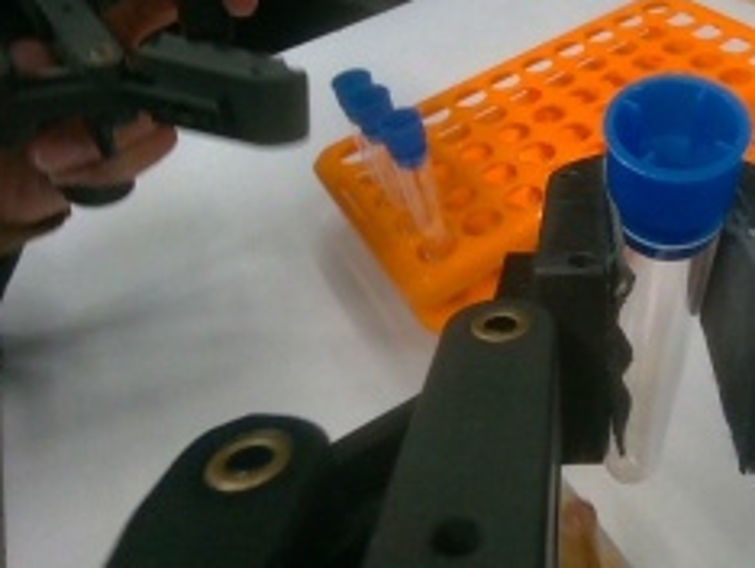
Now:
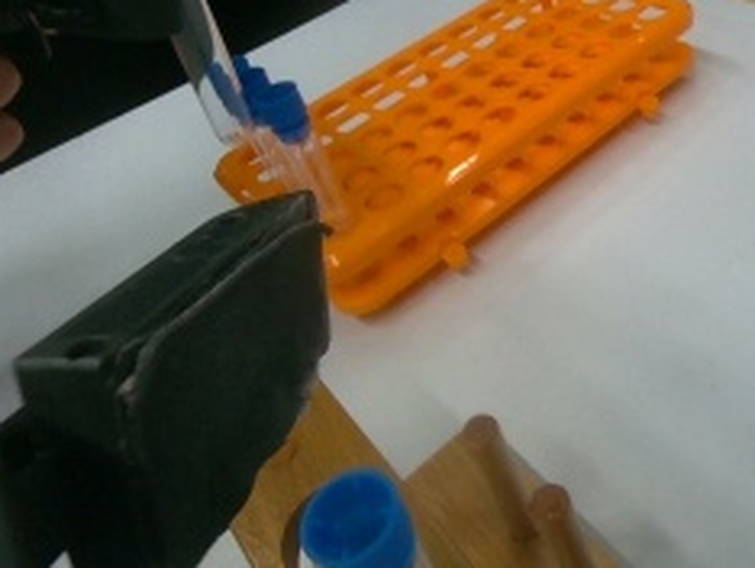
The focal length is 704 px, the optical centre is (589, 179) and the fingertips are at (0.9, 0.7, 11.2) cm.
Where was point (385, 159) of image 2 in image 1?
[484, 180]
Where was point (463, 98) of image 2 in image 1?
[565, 124]
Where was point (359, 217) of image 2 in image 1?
[456, 239]
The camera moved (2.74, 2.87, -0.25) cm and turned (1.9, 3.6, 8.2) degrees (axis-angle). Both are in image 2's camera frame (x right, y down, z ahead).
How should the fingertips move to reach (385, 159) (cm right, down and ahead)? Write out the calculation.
Match in image 1: (484, 180)
Lens distortion: small
Without the rotation = (484, 180) rotated by (-1.9, -3.6, -8.2) degrees = (441, 222)
Disparity in y = 222 - 159 = 63 px
Pixels from centre = 222 - 179 = 43 px
Depth = (focal length * move down - pixels from centre * move ahead) / disparity = (704 * 2.87 - 43 * (-0.25)) / 63 = (2020.48 - (-10.75)) / 63 = 2031.23 / 63 = 32.2 cm
Right of the camera = (x - centre x) * depth / focal length = (385 - 589) * 32.2 / 704 = -9.3 cm
Down from the camera = (y - centre y) * depth / focal length = (159 - 179) * 32.2 / 704 = -0.9 cm
Offset = (right, down, depth) - fingertips = (-9.3, -0.9, 32.2) - (0.9, 0.7, 11.2) = (-10.2, -1.6, 21.0) cm
Is that point where the fingertips would close? no
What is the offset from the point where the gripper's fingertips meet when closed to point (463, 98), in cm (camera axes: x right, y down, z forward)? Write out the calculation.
Match in image 1: (565, 124)
Lens distortion: small
Without the rotation = (565, 124) rotated by (-1.9, -3.6, -8.2) degrees = (515, 154)
Disparity in y = 154 - 98 = 56 px
Pixels from centre = 154 - 179 = -25 px
Depth = (focal length * move down - pixels from centre * move ahead) / disparity = (704 * 2.87 - (-25) * (-0.25)) / 56 = (2020.48 - 6.25) / 56 = 2014.23 / 56 = 36.0 cm
Right of the camera = (x - centre x) * depth / focal length = (463 - 589) * 36.0 / 704 = -6.4 cm
Down from the camera = (y - centre y) * depth / focal length = (98 - 179) * 36.0 / 704 = -4.1 cm
Offset = (right, down, depth) - fingertips = (-6.4, -4.1, 36.0) - (0.9, 0.7, 11.2) = (-7.3, -4.8, 24.8) cm
Is that point where the fingertips would close? no
